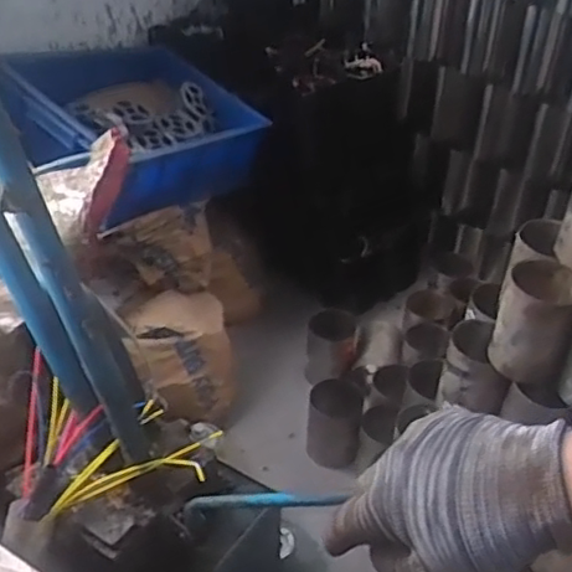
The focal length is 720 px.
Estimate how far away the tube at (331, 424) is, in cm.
124.6
